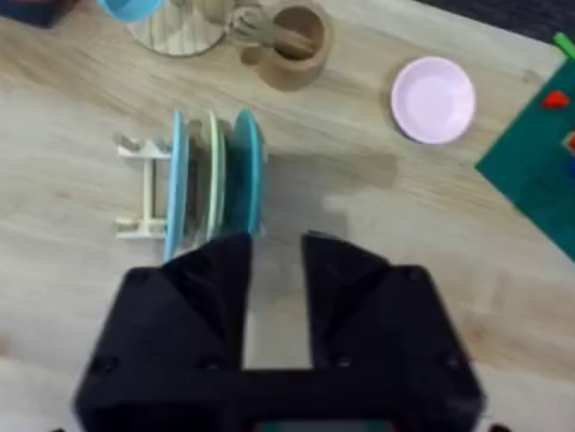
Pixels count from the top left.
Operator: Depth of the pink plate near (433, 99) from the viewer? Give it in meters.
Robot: 0.406 m
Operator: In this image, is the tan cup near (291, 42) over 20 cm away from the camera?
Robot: yes
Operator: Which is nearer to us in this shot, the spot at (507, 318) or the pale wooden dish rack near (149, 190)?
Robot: the pale wooden dish rack near (149, 190)
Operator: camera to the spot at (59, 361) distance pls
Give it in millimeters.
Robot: 371 mm
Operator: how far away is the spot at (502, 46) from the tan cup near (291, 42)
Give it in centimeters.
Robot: 21.9 cm
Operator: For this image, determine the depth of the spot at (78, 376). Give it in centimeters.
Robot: 37.3 cm
